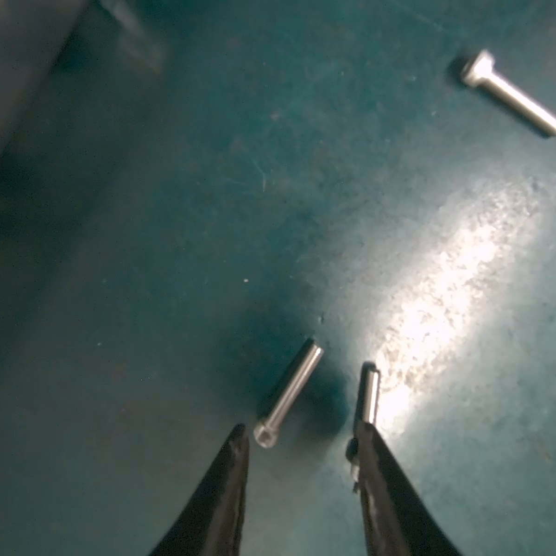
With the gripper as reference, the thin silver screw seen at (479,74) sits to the right.
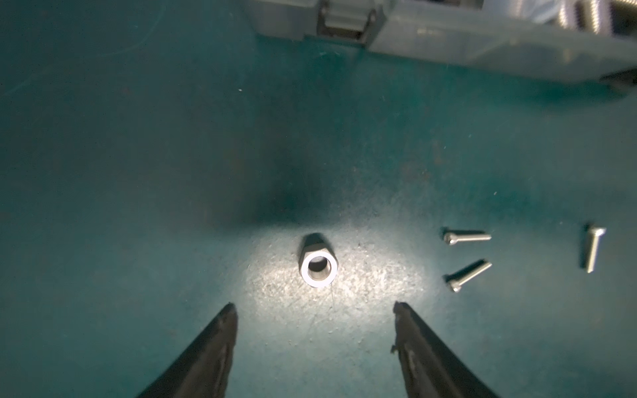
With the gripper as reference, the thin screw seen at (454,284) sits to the right.
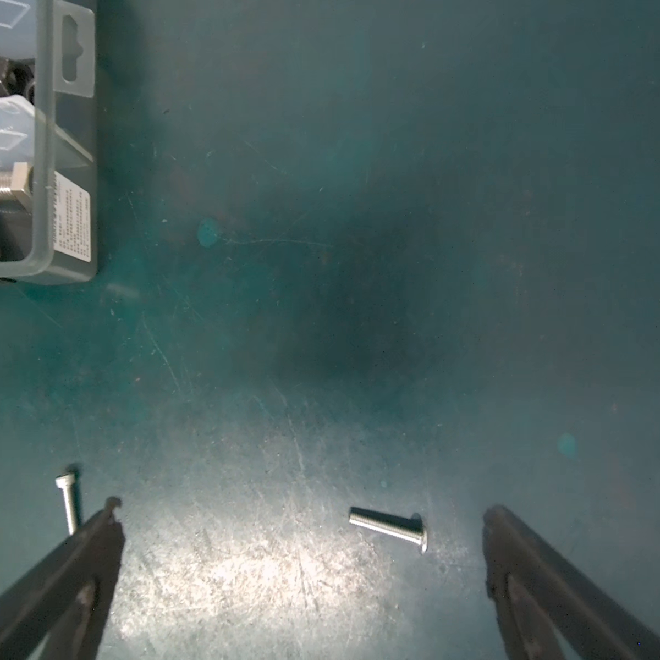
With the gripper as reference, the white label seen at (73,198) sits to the left.
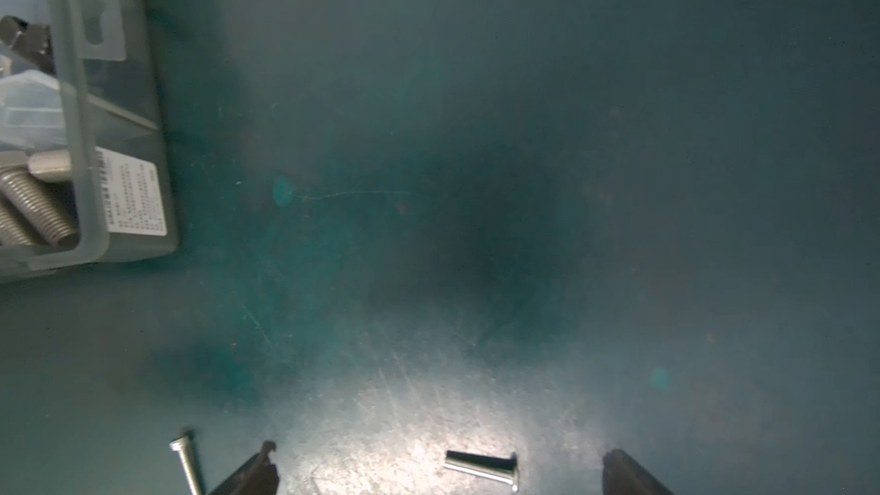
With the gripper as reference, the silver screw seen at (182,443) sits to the left.
